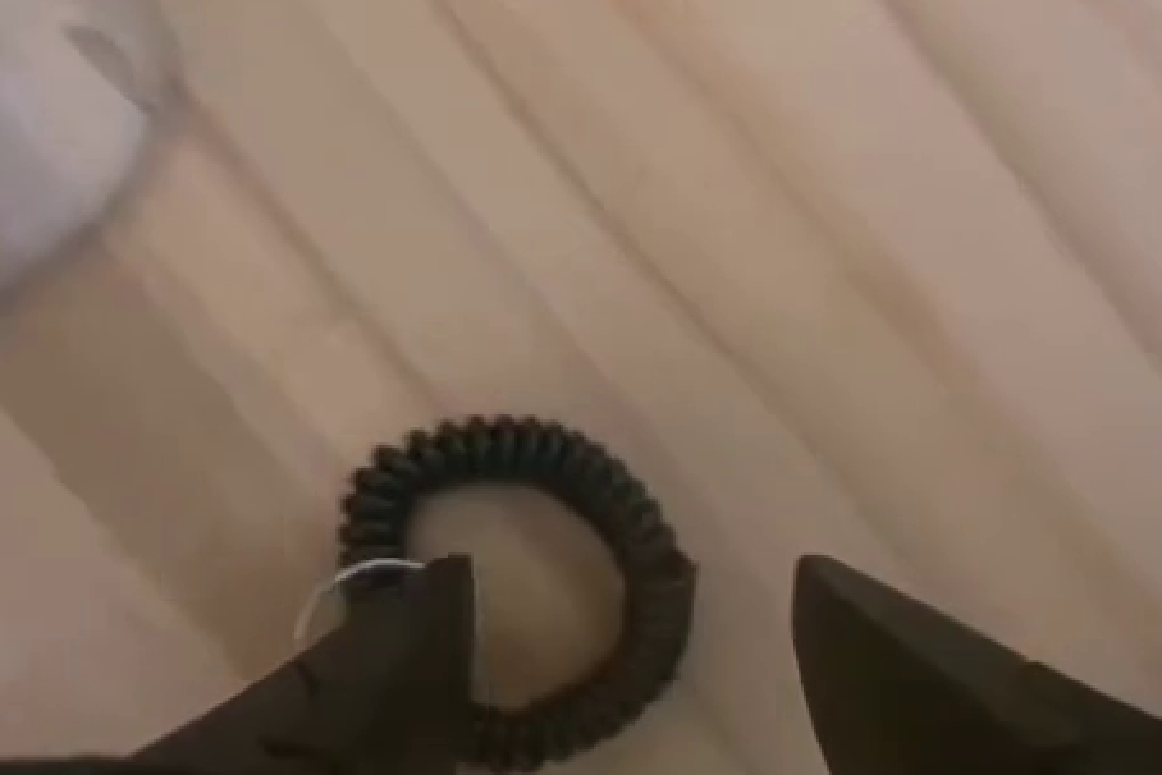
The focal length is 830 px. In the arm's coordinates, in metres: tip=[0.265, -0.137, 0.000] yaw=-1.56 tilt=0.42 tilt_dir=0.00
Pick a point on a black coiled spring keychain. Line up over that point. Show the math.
Black coiled spring keychain: pixel (518, 587)
Going straight down, the gripper lands at: (629, 575)
Gap right in the picture ≈ -0.017 m
Gap up in the picture ≈ -0.003 m
Picture right, in the arm's axes = (cos(yaw), sin(yaw)) = (cos(-1.56), sin(-1.56)) = (0.011, -1.000)
Picture up, in the arm's axes = (-sin(yaw), cos(yaw)) = (1.000, 0.011)
Move = gap right × picture right + gap up × picture up = -0.017 × (0.011, -1.000) + (-0.003) × (1.000, 0.011) = (-0.003, 0.017) m
New position = tip + move = (0.265, -0.137) + (-0.003, 0.017) = (0.262, -0.120) m
Length of the move = √((-0.003)² + 0.017²) = 0.017 m
Lined up already (within 0.02 m)? 0.017 < 0.02, so yes
